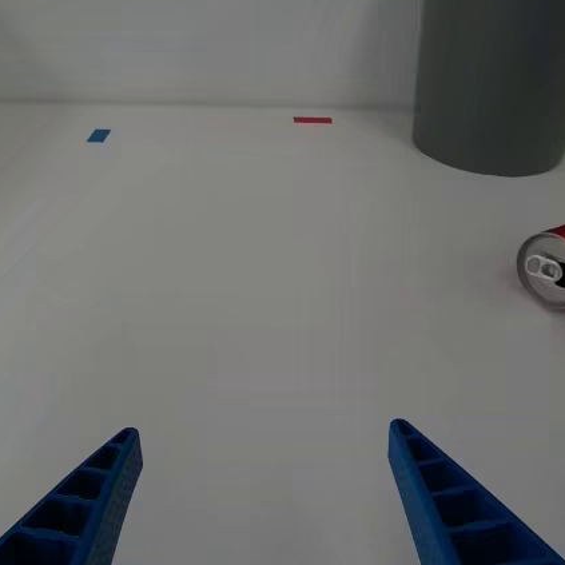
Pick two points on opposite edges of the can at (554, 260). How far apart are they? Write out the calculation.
Physical size ≈ 5.5 cm
Edges: (554, 229), (554, 309)
Apparent size = 309 - 229 = 80 px
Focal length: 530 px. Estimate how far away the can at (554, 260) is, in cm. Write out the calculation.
Depth = focal length * physical size / apparent size = 530 * 5.5 / 80 = 36.4 cm
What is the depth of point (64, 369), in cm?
30.6
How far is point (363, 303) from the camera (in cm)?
35.8
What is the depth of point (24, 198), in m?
0.465
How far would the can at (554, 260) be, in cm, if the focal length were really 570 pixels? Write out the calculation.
Depth = focal length * physical size / apparent size = 570 * 5.5 / 80 = 39.2 cm
